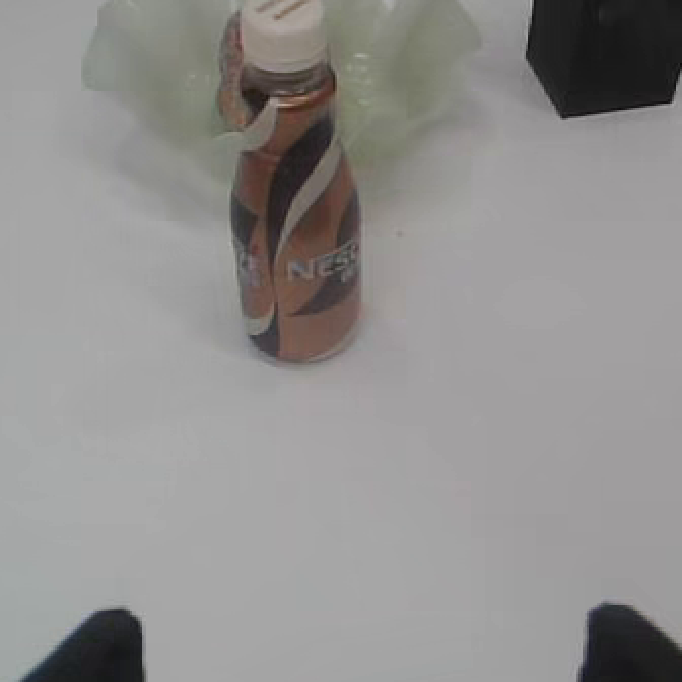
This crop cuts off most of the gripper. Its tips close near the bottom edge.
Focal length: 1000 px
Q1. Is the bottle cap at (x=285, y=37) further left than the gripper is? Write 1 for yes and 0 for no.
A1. 1

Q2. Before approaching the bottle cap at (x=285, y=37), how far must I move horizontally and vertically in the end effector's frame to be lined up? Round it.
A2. 2 cm to the left / 7 cm up

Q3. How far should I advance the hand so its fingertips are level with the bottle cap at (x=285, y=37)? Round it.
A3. 28 cm

